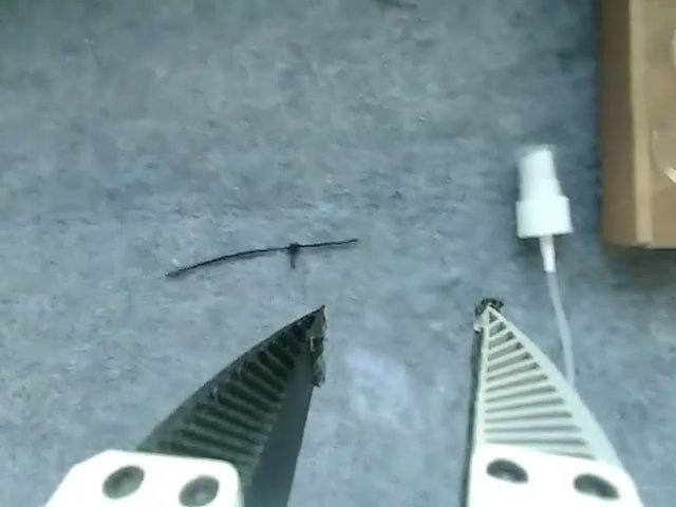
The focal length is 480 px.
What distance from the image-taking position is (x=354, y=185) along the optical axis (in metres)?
0.244

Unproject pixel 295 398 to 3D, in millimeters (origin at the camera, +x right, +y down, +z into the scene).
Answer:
(-10, 34, 112)

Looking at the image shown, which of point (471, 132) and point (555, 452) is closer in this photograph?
point (555, 452)

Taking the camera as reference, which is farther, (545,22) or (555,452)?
(545,22)

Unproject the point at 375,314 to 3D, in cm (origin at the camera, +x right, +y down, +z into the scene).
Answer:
(2.0, 3.2, 24.5)

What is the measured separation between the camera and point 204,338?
26.6cm

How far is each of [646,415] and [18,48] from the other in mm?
390

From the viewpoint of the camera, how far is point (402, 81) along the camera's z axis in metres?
0.237

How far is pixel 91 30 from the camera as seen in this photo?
0.885 ft

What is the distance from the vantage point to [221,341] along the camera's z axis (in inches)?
10.38

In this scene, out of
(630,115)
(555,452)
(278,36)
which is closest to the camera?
(555,452)

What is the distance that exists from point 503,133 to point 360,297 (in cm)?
10.6

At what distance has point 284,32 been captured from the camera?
9.75 inches

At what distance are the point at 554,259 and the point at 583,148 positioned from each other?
5.4 centimetres

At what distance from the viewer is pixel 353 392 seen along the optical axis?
0.251 m

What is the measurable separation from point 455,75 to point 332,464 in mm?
209

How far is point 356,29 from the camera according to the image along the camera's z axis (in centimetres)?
24.0

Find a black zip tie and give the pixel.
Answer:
[294, 248]
